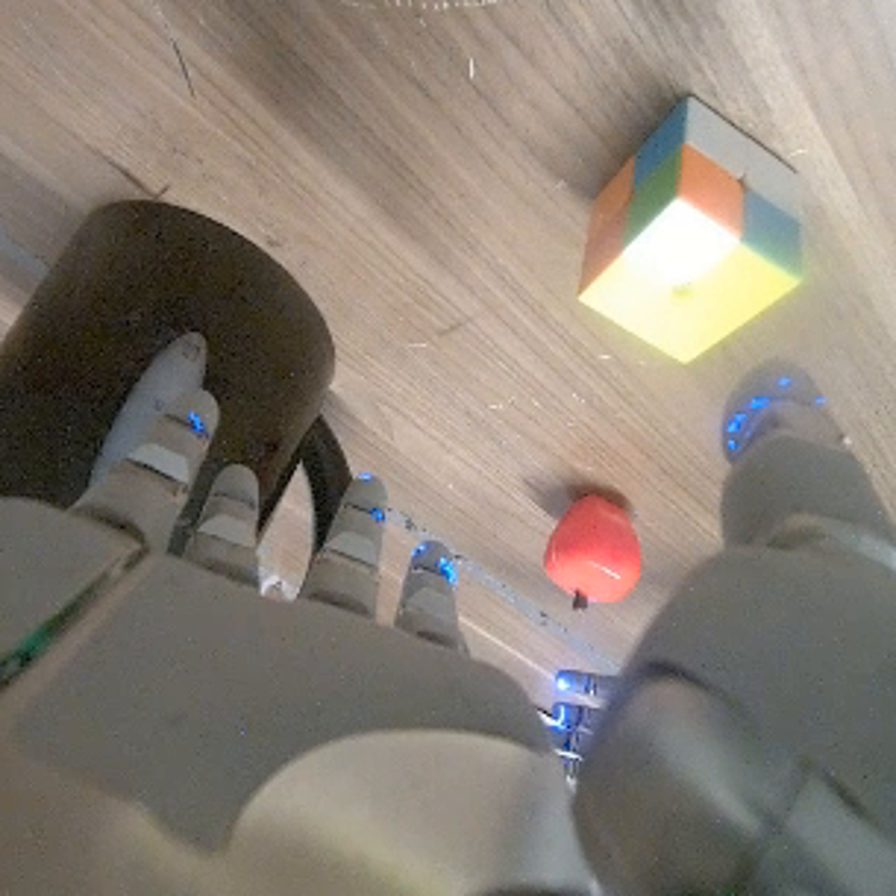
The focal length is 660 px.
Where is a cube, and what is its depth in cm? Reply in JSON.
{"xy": [694, 227], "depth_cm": 19.3}
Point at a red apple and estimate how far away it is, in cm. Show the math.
Pixel: (591, 539)
Endpoints: (547, 550), (638, 550)
Apparent size = 638 - 547 = 91 px
True size ≈ 5.3 cm
Depth = focal length * true size / apparent size = 660 * 5.3 / 91 = 38.4 cm
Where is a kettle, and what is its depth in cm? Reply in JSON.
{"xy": [130, 362], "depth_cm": 28.0}
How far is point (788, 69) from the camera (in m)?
0.198
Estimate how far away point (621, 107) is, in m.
0.221
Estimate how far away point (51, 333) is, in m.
0.290
